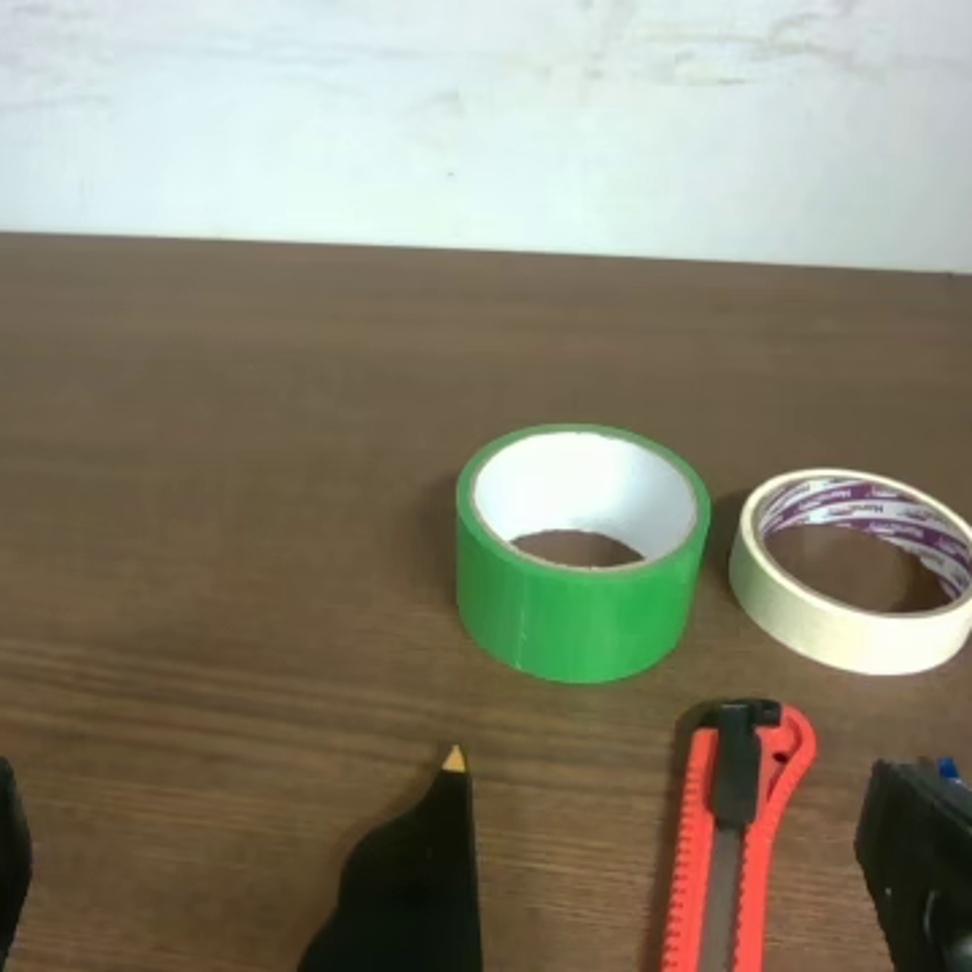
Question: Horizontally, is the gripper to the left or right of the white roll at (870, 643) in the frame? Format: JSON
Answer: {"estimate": "left"}

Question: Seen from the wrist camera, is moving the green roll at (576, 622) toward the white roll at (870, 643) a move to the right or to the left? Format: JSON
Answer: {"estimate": "right"}

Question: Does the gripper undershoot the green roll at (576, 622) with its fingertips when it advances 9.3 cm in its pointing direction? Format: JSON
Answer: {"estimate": true}

